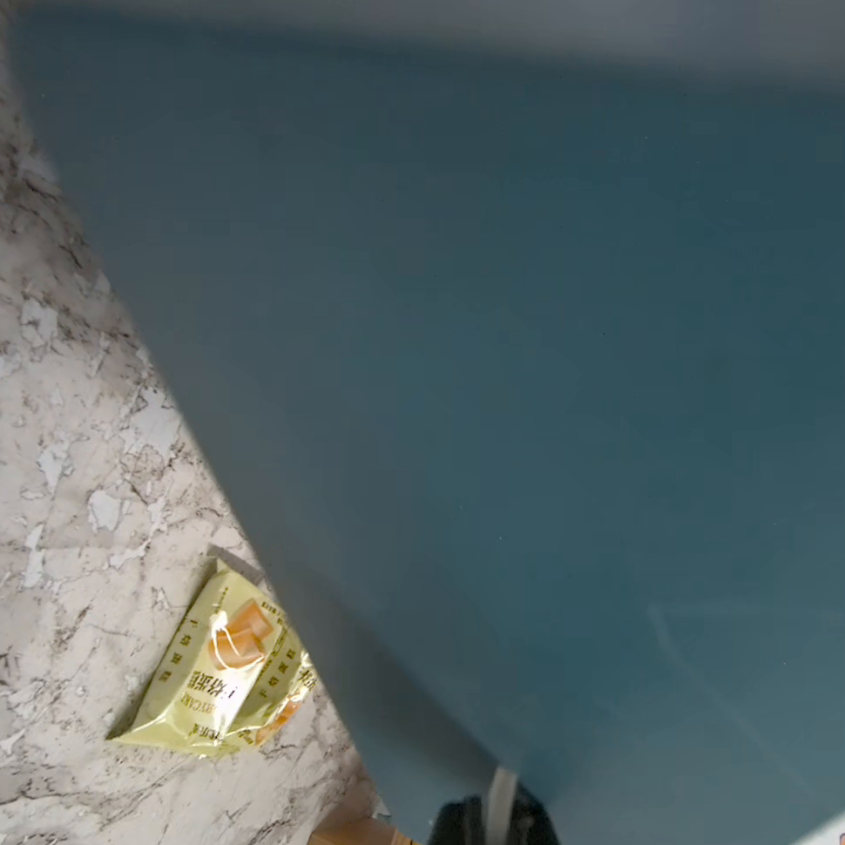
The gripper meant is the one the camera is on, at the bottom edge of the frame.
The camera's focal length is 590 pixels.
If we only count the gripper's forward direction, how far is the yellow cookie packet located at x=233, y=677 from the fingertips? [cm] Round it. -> 15
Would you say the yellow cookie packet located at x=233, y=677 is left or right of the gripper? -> left
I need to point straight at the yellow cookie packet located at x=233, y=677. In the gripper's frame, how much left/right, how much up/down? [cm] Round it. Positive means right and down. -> -12, 10
